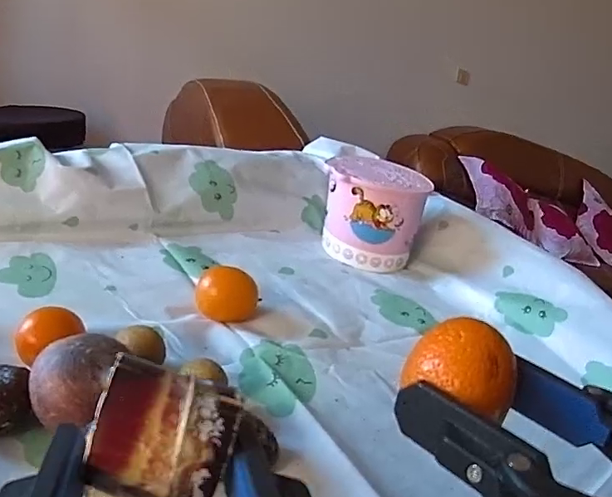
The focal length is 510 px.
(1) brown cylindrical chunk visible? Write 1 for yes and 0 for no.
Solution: 1
